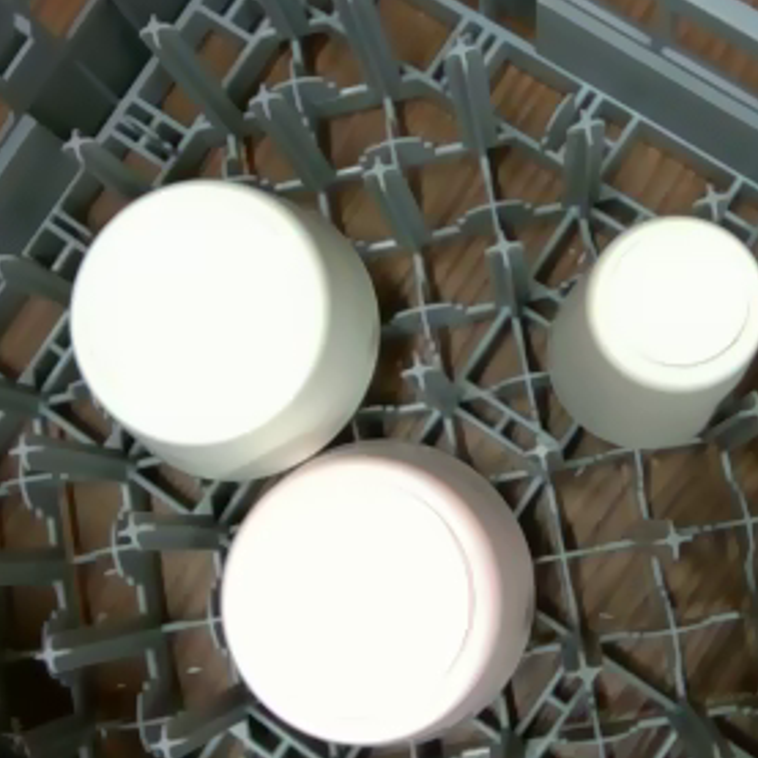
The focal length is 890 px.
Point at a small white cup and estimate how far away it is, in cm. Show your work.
Position in the image: (223, 288)
Edges: (100, 232), (350, 420)
Size in the image = sqrt((350 - 100)^2 + (420 - 232)^2) = 313 px
Physical size ≈ 11.4 cm
Distance from the camera = focal length * physical size / size in the image = 890 * 11.4 / 313 = 32.4 cm
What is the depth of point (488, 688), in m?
0.322
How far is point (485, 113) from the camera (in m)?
0.366
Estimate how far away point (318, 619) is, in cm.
30.3
